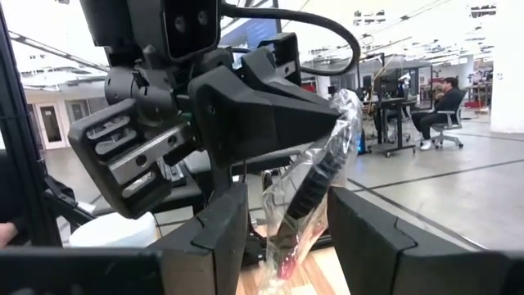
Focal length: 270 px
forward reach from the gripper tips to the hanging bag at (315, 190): 0.7 centimeters
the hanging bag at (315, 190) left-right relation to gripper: right
